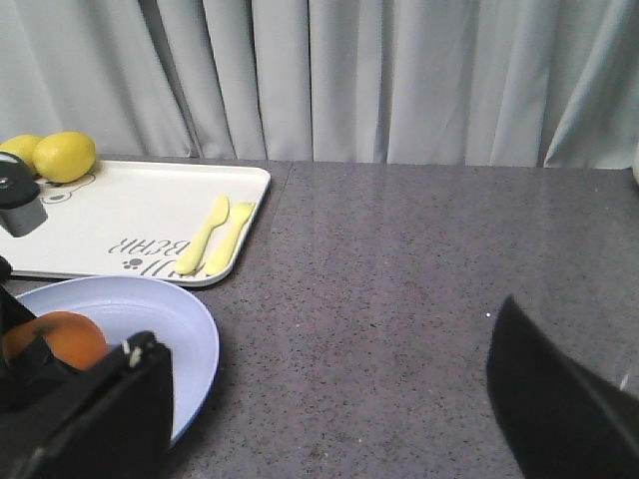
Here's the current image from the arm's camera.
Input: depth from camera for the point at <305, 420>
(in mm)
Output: 357 mm
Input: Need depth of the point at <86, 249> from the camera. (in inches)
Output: 21.3 in
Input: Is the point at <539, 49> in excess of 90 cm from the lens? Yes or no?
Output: No
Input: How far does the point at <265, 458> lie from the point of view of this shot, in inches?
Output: 13.1 in
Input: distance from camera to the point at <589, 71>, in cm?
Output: 64.7 cm
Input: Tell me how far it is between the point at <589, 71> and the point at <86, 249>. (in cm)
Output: 65.8 cm
